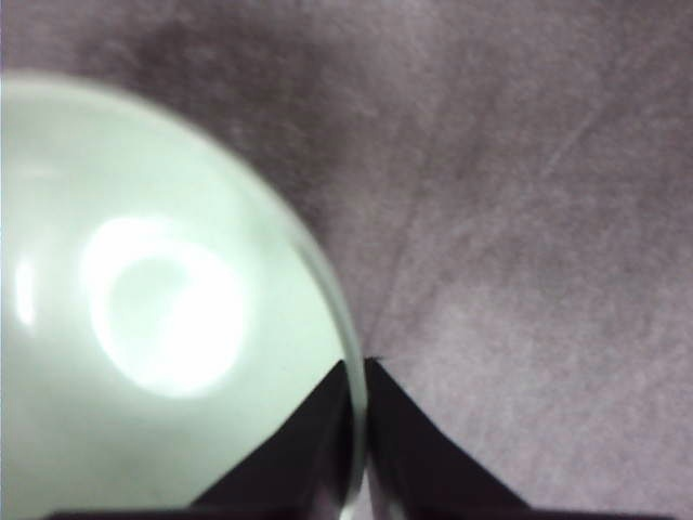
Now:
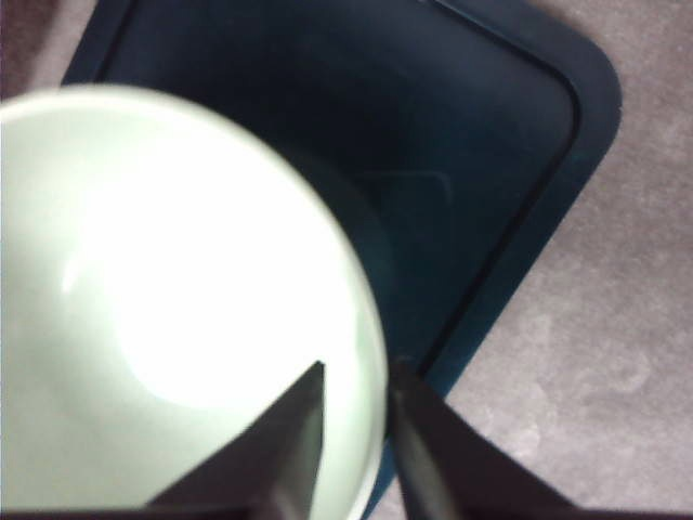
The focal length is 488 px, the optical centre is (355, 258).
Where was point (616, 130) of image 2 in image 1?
out of view
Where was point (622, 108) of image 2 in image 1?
out of view
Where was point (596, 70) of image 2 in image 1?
out of view
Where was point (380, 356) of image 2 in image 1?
moved
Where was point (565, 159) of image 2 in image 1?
out of view
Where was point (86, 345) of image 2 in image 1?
out of view
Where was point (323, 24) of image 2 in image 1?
out of view
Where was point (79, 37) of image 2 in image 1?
out of view
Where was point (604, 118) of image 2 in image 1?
out of view
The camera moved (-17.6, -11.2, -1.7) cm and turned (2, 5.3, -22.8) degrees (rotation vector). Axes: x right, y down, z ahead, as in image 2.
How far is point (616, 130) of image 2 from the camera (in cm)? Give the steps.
Same point in image 1: out of view, so can't triangulate
Estimated depth ≈ 14.5 cm
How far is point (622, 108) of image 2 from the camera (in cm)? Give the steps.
Same point in image 1: out of view, so can't triangulate
Estimated depth ≈ 15.1 cm
